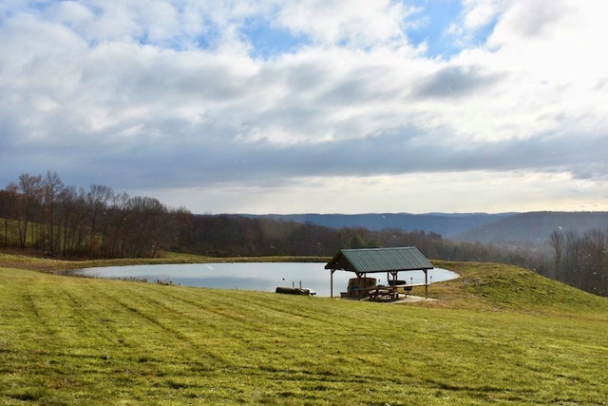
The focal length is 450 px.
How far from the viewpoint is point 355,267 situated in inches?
1128

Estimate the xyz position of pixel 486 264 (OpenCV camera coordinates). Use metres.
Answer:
(19.83, 6.70, 49.22)

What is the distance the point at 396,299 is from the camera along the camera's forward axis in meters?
28.5

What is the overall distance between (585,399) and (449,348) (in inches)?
149

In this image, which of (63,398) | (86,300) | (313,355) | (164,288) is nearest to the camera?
(63,398)

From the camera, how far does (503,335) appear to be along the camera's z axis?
14.0 metres

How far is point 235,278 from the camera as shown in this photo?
3994 centimetres

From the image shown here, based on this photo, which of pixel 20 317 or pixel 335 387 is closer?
pixel 335 387

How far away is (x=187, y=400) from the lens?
23.8 feet

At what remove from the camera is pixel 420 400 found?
7.71 m

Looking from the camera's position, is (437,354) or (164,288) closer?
(437,354)

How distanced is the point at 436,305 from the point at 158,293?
15.5 m

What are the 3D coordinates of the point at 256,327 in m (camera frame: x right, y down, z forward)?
(-1.38, 3.66, 13.36)

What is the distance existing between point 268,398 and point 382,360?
137 inches

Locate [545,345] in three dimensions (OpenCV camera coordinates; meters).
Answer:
(6.78, 4.00, 12.73)

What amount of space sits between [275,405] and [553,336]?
37.9ft

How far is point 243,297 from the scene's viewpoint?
2094cm

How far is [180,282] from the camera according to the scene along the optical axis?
3522 cm

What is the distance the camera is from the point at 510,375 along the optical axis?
9.51m

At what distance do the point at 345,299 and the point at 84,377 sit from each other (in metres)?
18.4

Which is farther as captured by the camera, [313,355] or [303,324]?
[303,324]

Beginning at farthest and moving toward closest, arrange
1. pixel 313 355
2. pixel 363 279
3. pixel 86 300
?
pixel 363 279 > pixel 86 300 > pixel 313 355

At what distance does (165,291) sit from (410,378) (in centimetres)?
1551
